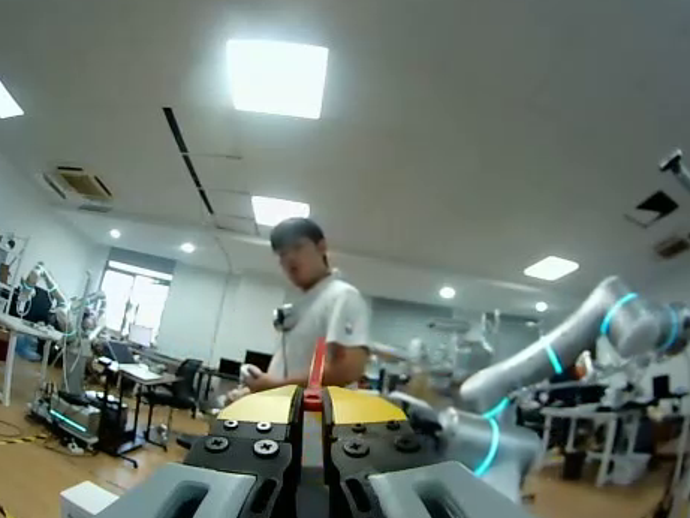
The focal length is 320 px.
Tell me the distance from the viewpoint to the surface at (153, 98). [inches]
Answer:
It's roughly 69.8 inches from the lens.
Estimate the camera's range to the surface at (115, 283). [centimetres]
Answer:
Maybe 461.4 centimetres.
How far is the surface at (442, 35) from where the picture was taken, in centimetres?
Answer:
131.7 centimetres.
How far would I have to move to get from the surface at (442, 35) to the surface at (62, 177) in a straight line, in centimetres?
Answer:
Just about 428.5 centimetres.
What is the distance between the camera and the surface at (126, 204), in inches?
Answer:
The depth is 133.0 inches.
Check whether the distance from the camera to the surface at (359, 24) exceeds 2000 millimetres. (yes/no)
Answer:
no
